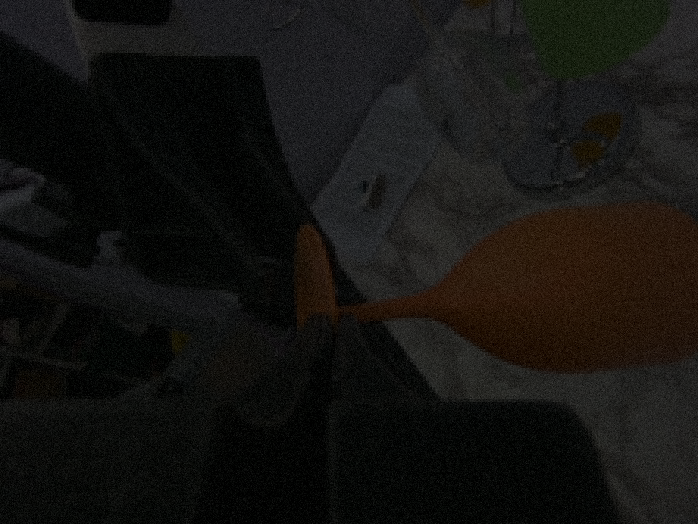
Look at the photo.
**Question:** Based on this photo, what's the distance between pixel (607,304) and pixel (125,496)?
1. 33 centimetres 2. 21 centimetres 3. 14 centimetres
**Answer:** 3

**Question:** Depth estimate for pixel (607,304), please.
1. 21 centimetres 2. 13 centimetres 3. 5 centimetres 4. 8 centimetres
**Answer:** 2

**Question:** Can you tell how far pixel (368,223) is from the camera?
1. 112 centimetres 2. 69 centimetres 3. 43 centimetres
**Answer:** 2

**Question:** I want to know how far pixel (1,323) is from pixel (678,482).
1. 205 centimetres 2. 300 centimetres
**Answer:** 2

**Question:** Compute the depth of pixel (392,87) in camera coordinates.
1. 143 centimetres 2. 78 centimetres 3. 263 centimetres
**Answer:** 2

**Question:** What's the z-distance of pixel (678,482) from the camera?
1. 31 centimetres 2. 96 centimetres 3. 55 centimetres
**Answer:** 1

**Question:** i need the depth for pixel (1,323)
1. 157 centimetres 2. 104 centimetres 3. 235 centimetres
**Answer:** 3

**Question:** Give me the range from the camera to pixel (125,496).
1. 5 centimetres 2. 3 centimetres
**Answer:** 2

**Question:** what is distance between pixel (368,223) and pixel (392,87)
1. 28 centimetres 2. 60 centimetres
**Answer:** 1

